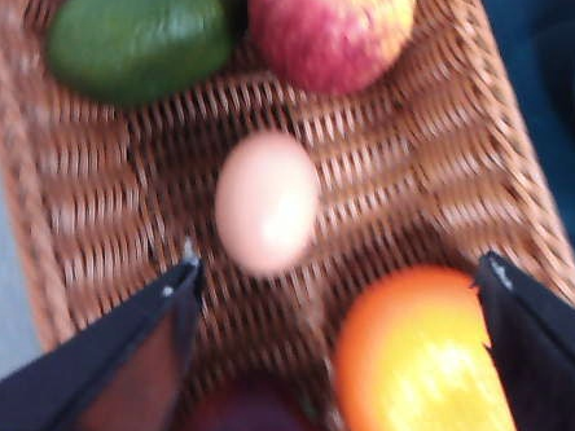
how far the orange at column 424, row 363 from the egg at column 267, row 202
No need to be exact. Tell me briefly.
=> Around 9 centimetres, point to point.
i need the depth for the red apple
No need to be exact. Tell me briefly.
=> About 22 centimetres.
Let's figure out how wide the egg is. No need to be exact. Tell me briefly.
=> 4 centimetres or so.
